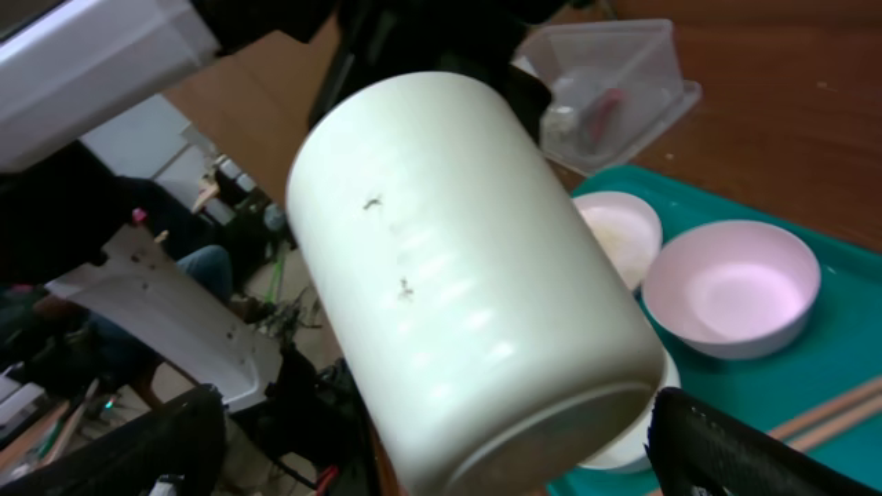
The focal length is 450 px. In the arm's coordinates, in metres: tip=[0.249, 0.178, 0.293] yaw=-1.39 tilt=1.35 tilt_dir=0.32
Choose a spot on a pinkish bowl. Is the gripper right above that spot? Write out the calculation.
Pinkish bowl: pixel (731, 291)
Where the gripper would land: below the image
Gap right in the image ≈ 0.111 m
Gap up in the image ≈ 0.222 m
Image right, in the arm's axes = (cos(yaw), sin(yaw)) = (cos(-1.39), sin(-1.39)) = (0.180, -0.984)
Image up, in the arm's axes = (-sin(yaw), cos(yaw)) = (0.984, 0.180)
Move = gap right × image right + gap up × image up = 0.111 × (0.180, -0.984) + 0.222 × (0.984, 0.180) = (0.238, -0.069) m
Target = tip + move = (0.249, 0.178) + (0.238, -0.069) = (0.487, 0.109) m
Length of the move = √(0.238² + (-0.069)²) = 0.248 m
Lined up (within 0.02 m)? 0.248 ≥ 0.02, so no
